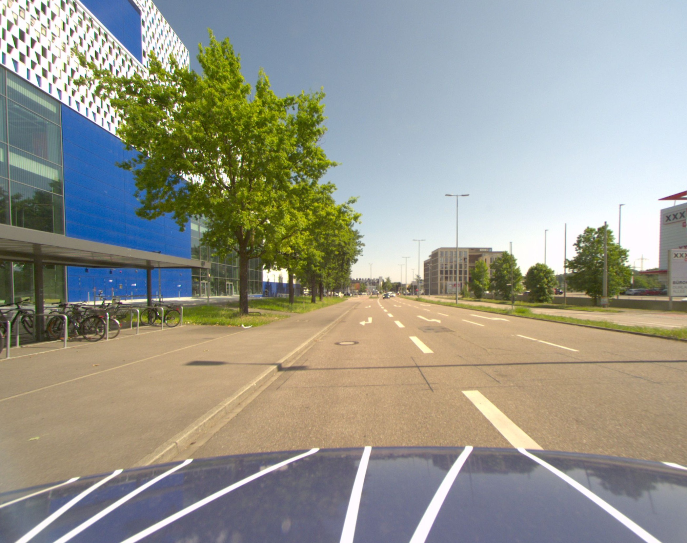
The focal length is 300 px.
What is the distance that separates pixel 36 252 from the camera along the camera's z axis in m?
7.30

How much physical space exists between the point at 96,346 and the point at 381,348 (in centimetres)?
815

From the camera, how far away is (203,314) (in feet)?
60.4

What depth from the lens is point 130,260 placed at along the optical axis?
357 inches

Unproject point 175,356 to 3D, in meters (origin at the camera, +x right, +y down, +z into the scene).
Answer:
(-4.22, 2.19, 7.86)

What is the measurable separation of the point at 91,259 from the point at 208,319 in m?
6.51

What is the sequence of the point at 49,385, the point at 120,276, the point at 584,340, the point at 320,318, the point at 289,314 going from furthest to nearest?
the point at 120,276
the point at 289,314
the point at 320,318
the point at 584,340
the point at 49,385

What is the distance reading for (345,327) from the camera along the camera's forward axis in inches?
600

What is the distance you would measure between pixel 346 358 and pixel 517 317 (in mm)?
13233

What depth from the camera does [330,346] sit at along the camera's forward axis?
9712 mm

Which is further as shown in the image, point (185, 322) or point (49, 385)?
point (185, 322)

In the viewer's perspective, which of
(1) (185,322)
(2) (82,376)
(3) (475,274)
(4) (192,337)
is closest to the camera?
(2) (82,376)

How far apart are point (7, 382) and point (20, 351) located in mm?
3591

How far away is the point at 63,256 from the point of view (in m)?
8.14

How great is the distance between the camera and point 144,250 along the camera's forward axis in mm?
33079

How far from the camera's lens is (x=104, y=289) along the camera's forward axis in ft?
91.6

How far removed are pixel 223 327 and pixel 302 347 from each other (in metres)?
5.90

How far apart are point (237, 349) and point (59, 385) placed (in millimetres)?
3797

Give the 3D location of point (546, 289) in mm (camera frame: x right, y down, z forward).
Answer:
(32814, 2841, 45222)

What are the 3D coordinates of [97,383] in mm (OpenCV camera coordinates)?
(-4311, 2006, 5552)

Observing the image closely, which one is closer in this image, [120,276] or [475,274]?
[120,276]

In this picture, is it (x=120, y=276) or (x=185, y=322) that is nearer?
(x=185, y=322)

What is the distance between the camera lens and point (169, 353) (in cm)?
821
